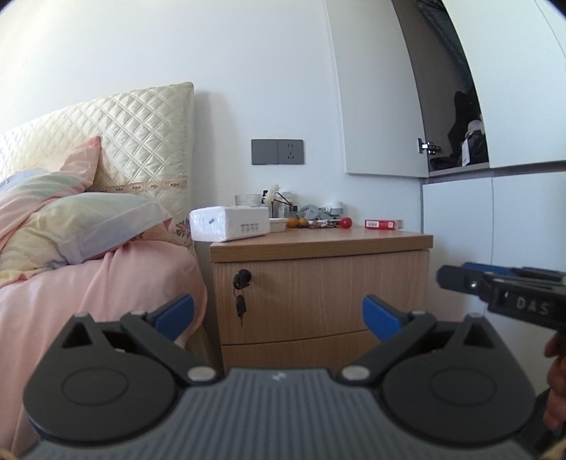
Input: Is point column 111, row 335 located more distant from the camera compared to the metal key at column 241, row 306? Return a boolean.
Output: False
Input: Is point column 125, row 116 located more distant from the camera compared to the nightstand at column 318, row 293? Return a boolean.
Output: True
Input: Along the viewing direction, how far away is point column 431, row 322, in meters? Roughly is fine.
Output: About 0.08 meters from the camera.
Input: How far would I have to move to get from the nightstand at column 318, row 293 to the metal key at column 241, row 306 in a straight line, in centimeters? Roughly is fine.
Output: 13 centimeters or so.
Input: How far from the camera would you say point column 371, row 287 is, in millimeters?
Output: Its depth is about 429 millimeters.
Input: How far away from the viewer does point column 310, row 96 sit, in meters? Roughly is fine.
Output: Its depth is about 0.83 meters.
